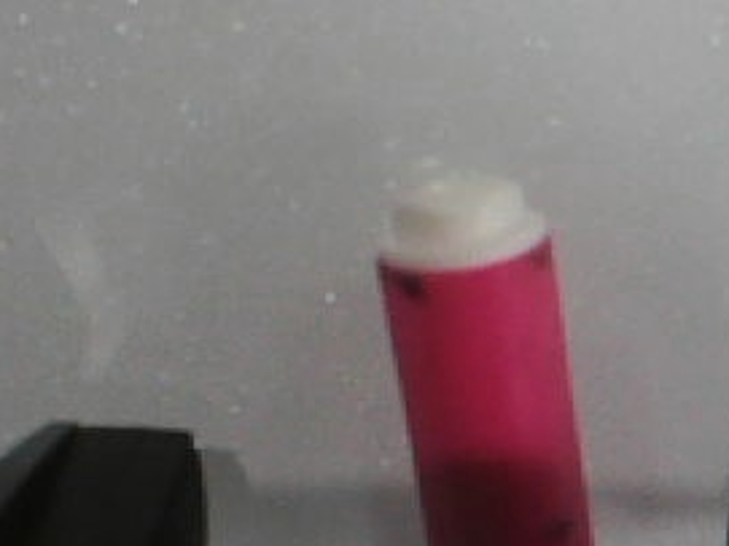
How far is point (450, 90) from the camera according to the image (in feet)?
0.401

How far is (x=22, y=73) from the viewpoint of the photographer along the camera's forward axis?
12.3 cm

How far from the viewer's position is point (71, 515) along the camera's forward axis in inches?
4.05

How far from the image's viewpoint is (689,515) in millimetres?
131

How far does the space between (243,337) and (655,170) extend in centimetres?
4.2

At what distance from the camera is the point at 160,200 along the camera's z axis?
12.5 cm

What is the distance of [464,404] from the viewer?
114 millimetres

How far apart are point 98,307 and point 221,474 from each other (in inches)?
0.79

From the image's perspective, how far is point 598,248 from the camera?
0.125 m

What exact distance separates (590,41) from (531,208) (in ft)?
0.054

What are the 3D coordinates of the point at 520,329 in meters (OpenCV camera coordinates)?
(0.013, 0.005, 0.112)

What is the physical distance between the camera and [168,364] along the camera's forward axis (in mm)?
129

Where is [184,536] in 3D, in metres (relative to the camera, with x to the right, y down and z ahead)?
(-0.015, 0.022, 0.112)

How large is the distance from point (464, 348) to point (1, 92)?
4.9cm

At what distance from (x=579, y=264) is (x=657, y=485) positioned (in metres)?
0.024

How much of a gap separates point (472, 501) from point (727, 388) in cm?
3.0

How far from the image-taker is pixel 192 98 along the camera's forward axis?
12.3 cm

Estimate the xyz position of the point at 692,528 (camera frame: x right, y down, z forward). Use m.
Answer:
(0.033, 0.026, 0.132)
